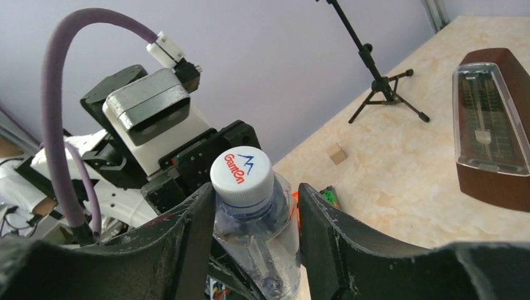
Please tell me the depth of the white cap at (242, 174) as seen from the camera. 12.9 cm.
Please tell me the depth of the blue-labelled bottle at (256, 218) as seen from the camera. 13.4 cm.
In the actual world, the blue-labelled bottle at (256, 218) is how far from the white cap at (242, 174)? 2.4 cm.
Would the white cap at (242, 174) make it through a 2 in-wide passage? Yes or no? Yes.
